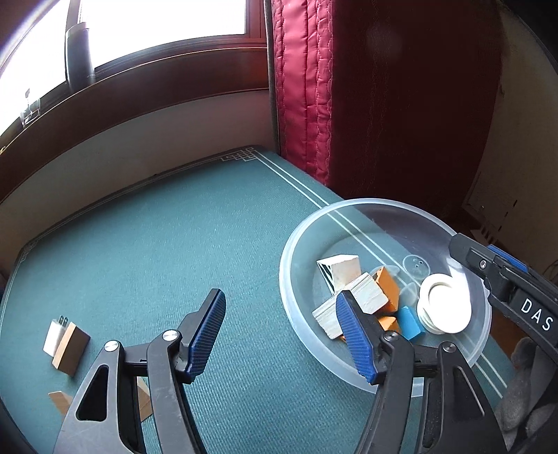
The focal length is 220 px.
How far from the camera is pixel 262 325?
0.175 meters

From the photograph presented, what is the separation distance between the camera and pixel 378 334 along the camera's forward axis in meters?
0.077

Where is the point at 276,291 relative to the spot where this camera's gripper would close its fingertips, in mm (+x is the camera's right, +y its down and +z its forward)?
(-2, 18, 71)

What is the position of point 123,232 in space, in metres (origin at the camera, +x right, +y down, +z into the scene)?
(-0.250, -0.007, 0.279)

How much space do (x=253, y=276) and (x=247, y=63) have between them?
1.483 feet

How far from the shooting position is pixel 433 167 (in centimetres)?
46.6

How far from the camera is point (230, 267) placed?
225 mm

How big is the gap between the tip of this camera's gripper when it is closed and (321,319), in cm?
5.9

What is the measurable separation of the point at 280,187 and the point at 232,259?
6.50 inches

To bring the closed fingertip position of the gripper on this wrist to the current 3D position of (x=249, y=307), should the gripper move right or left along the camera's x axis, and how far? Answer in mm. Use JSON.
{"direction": "left", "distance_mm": 27}

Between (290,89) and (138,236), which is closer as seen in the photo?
(138,236)

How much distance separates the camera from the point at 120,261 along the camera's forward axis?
232 millimetres

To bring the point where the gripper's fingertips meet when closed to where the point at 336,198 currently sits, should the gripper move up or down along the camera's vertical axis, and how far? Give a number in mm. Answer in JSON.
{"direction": "up", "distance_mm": 93}

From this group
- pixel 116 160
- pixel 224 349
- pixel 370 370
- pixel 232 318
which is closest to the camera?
pixel 370 370

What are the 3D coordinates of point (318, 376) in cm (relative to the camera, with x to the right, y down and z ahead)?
(3.0, 10.8, 13.8)

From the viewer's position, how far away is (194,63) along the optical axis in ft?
1.011

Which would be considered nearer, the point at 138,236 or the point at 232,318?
the point at 232,318

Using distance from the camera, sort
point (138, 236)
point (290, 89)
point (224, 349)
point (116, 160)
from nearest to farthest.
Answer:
point (224, 349), point (138, 236), point (290, 89), point (116, 160)

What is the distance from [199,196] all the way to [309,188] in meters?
0.182

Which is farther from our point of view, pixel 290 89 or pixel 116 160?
pixel 116 160

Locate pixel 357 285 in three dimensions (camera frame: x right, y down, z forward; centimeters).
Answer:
(6.0, 3.7, 15.3)

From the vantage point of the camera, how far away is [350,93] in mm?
244

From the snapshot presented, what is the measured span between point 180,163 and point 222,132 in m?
0.122

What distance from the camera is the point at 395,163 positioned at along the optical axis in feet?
1.184

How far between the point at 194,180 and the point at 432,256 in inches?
16.37

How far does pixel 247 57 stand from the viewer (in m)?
0.350

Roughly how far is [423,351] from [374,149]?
0.336 m
